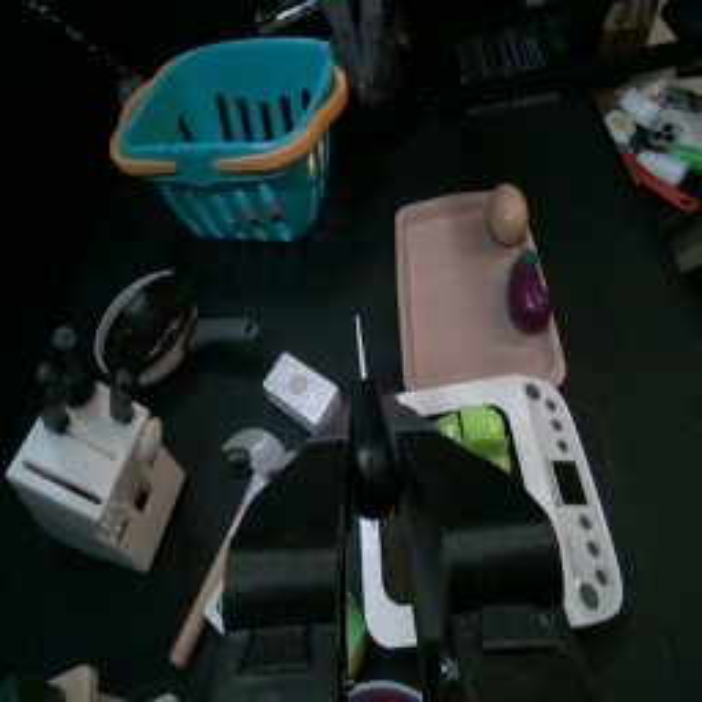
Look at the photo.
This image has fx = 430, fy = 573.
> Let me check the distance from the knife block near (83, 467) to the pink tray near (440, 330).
32.0 cm or so.
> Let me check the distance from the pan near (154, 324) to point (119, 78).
57.7 cm or so.
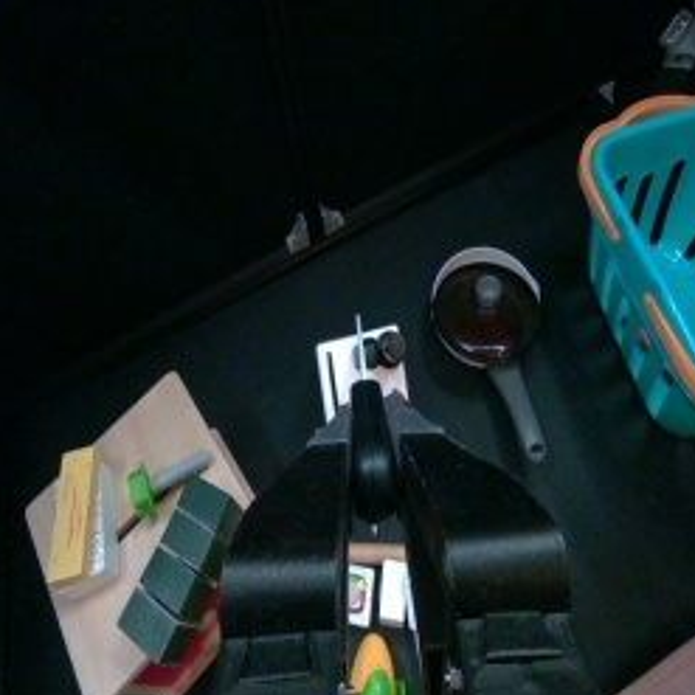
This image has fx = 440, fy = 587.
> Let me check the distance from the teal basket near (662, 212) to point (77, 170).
63.1 cm or so.
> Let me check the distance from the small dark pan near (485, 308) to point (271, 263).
27.5 cm or so.
